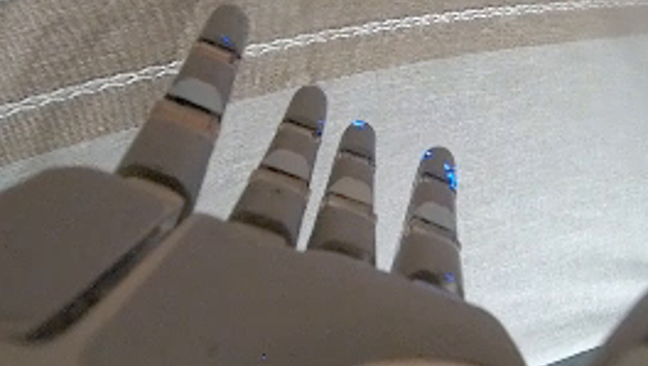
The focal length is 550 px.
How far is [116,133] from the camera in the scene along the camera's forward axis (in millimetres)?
650

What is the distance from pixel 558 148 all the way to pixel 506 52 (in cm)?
18.2

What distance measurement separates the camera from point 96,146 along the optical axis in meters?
0.648

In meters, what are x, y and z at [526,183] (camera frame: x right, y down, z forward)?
(0.322, -0.001, 0.837)

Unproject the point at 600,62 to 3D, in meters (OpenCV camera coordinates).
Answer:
(0.450, -0.181, 0.828)

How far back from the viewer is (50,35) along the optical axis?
0.604 metres

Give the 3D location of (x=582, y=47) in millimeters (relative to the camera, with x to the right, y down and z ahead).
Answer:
(412, -198, 811)

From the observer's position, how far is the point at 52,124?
2.067ft

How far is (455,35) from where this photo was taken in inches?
28.96

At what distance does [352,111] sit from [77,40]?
0.321 metres

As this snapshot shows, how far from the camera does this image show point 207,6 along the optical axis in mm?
636

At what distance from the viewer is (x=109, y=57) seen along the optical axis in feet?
2.055

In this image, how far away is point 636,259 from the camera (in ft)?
3.147

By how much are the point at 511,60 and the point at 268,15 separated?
1.193 feet

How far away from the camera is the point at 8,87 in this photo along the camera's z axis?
0.609m
